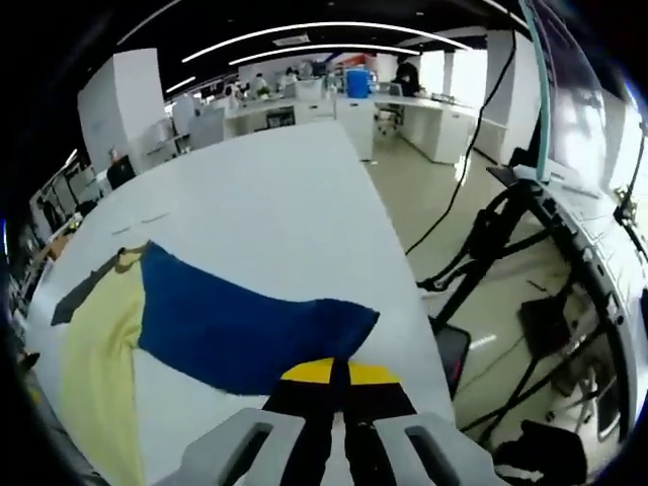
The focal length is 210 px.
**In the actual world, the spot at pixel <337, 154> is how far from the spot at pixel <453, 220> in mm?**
1433 mm

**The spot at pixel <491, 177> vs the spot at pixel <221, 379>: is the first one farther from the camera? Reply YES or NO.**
YES

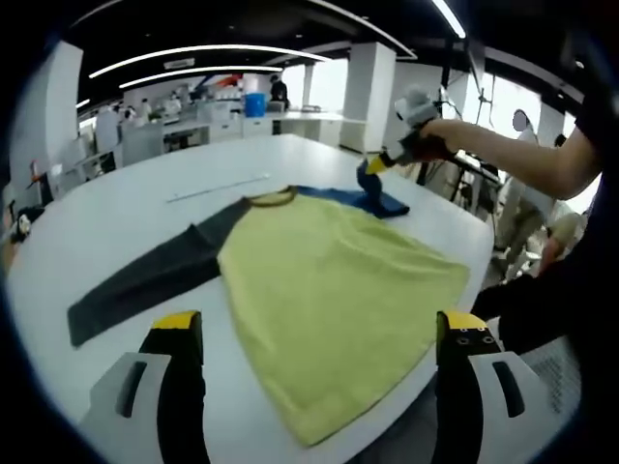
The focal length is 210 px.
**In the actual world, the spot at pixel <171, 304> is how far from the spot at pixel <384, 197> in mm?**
512 mm

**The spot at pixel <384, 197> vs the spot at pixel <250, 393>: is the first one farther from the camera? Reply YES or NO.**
YES

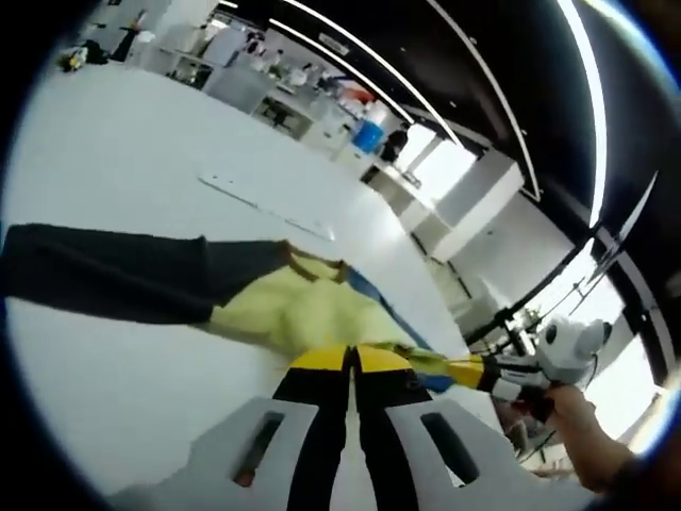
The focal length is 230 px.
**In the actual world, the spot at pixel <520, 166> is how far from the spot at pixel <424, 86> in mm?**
2690 mm

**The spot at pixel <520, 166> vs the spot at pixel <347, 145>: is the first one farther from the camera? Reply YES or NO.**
YES

